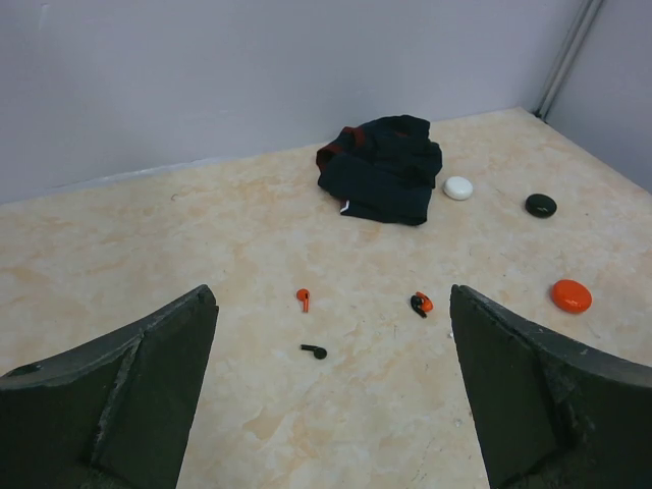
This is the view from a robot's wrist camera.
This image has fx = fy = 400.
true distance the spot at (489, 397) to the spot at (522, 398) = 20 mm
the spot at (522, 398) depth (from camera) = 92 mm
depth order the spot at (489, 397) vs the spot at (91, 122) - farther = the spot at (91, 122)
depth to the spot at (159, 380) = 101 mm
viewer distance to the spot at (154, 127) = 624 mm
